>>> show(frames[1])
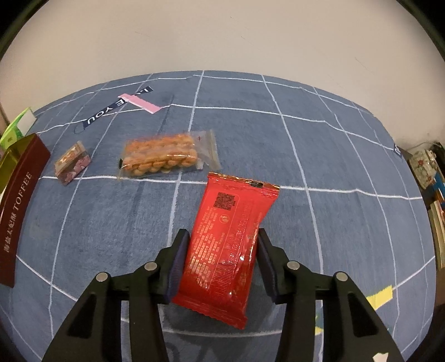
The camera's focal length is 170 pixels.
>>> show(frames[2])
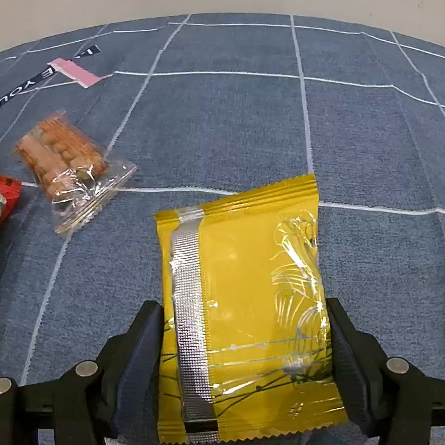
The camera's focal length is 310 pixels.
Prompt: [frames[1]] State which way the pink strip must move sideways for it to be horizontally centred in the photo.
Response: right

